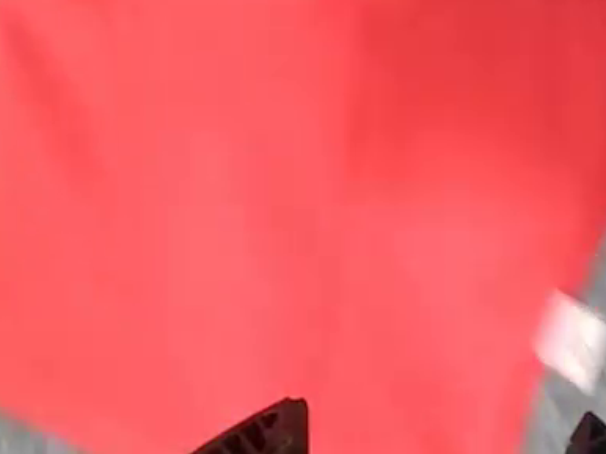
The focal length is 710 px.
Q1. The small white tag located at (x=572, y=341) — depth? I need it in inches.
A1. 7.3 inches

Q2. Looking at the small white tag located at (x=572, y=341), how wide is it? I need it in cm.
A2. 1.9 centimetres

